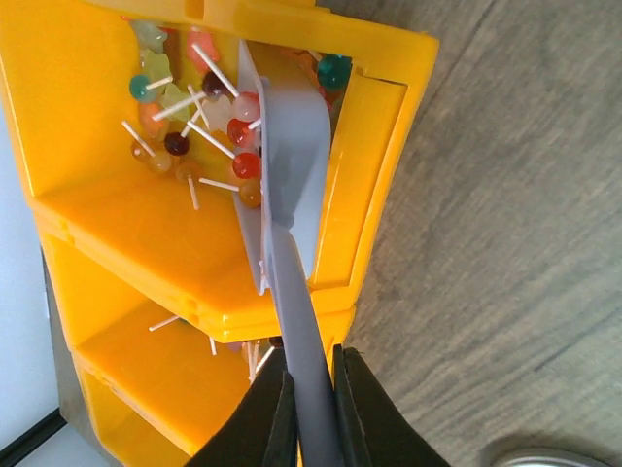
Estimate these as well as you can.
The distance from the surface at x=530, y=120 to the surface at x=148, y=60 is 19 cm.
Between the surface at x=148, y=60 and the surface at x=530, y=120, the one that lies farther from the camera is the surface at x=148, y=60.
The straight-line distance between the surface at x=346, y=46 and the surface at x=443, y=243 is 11 cm.
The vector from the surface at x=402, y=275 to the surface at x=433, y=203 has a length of 4 cm.
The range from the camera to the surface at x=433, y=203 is 17 cm.
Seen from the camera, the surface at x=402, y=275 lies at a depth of 20 cm.
